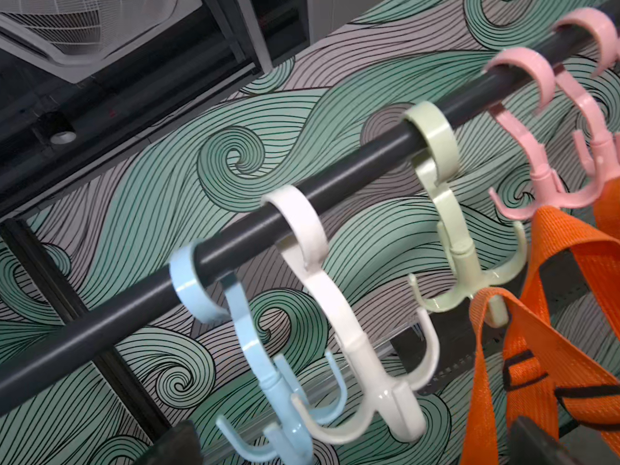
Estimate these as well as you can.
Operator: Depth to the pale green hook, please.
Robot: 0.166 metres
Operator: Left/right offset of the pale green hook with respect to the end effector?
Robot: Right 0.043 metres
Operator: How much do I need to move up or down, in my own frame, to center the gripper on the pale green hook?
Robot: Up 0.050 metres
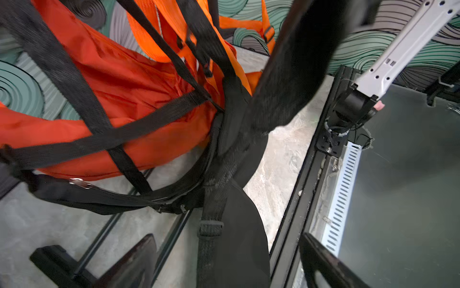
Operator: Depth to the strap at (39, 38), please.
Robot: 0.136 metres
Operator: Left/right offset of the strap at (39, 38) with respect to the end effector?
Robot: Left 0.158 metres
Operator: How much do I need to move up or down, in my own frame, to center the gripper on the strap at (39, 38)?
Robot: Up 0.103 metres
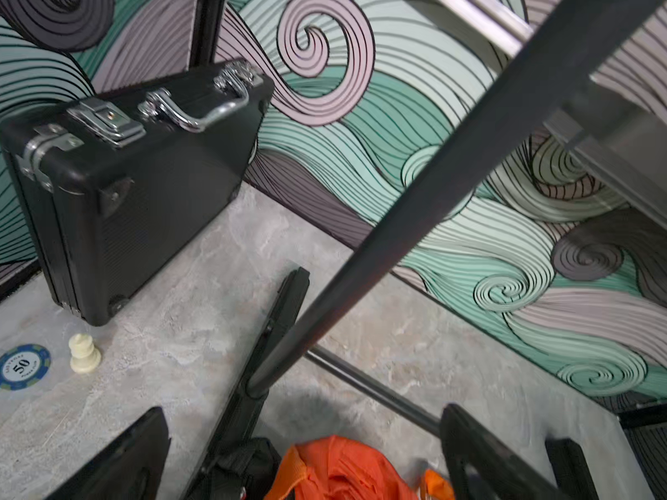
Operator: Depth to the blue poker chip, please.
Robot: 0.273 metres
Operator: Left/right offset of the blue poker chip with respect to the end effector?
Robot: Left 0.276 metres
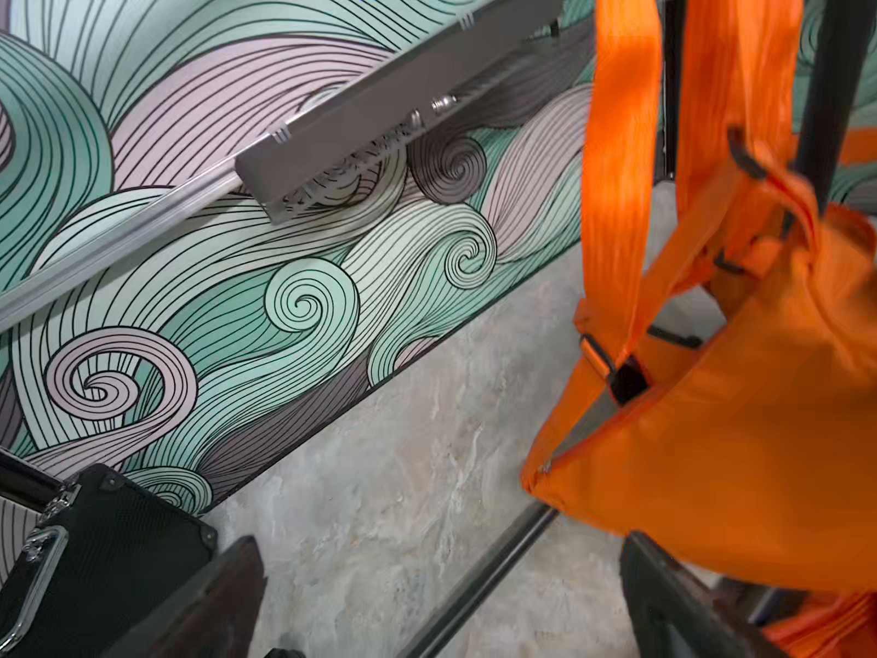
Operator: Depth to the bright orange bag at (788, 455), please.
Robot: 0.215 metres
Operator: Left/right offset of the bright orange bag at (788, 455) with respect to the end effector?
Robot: Right 0.204 metres
